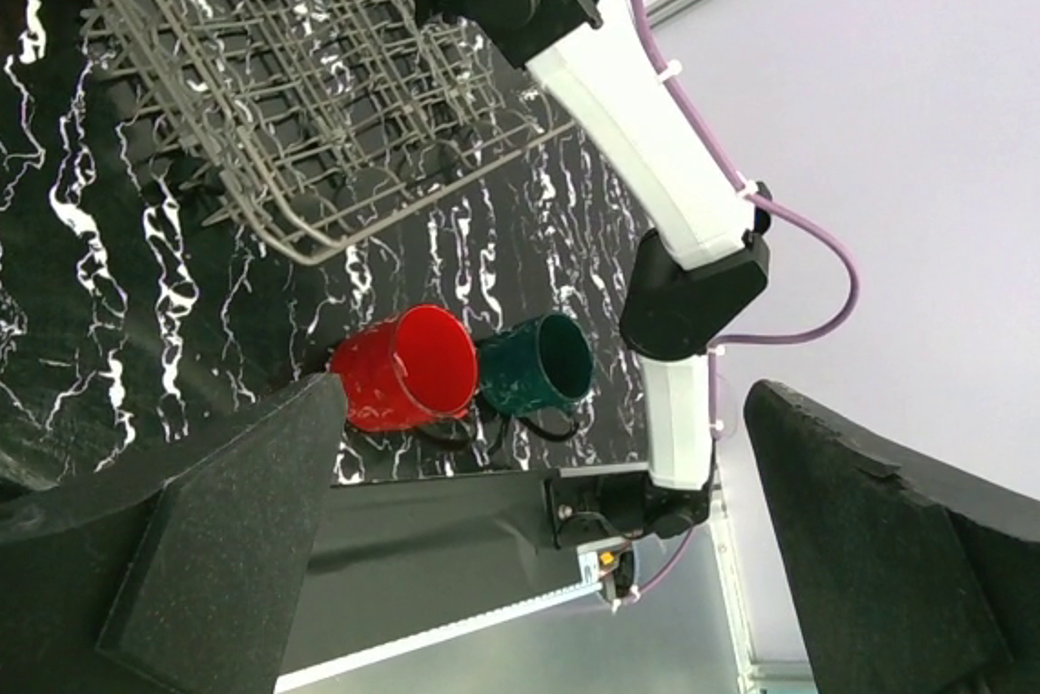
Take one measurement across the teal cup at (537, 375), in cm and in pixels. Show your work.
True size ~ 8.8 cm
Endpoints: (531, 318), (541, 411)
Size in pixels = sqrt((541 - 531)**2 + (411 - 318)**2) = 94 px
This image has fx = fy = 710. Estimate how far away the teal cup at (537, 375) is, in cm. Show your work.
Distance = focal length * true size / size in pixels = 710 * 8.8 / 94 = 66.5 cm
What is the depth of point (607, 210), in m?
1.007
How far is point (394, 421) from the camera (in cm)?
54.4
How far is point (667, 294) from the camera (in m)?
0.491
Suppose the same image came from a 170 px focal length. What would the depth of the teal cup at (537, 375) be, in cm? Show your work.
Distance = focal length * true size / size in pixels = 170 * 8.8 / 94 = 15.9 cm
